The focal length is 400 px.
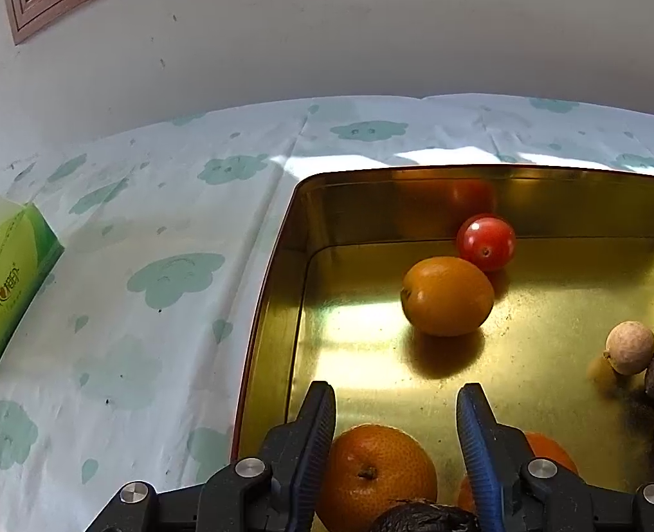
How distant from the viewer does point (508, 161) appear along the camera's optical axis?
0.903 feet

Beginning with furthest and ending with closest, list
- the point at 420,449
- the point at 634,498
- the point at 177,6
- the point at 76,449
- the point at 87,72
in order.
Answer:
the point at 87,72 > the point at 177,6 > the point at 76,449 > the point at 420,449 > the point at 634,498

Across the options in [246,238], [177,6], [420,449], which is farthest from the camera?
[177,6]

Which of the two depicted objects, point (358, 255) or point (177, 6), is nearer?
point (358, 255)

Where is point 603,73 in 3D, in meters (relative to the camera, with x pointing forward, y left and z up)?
(0.410, -0.376, 0.287)

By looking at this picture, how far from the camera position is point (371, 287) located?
20.1 centimetres

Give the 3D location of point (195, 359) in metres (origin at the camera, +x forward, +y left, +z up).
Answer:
(0.184, 0.066, -0.045)

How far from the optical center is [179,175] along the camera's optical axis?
0.34 meters

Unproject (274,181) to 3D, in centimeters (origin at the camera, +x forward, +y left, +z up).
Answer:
(29.4, 4.1, 6.4)

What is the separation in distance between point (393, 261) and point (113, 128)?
634 millimetres

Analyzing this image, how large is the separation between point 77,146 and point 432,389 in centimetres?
58.0

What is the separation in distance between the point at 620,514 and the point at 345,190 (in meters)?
0.18

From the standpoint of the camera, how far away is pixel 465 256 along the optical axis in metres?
0.18

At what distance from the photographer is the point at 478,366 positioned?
15.7 centimetres

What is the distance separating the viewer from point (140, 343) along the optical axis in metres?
0.20

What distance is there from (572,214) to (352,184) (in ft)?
0.41

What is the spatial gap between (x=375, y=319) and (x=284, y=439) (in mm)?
108

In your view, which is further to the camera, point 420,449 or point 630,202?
point 630,202

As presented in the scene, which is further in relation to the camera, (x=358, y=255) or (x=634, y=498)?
(x=358, y=255)

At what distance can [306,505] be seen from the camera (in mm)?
72

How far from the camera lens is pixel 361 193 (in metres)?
0.20

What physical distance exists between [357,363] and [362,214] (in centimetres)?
8.0

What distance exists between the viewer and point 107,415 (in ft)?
0.55
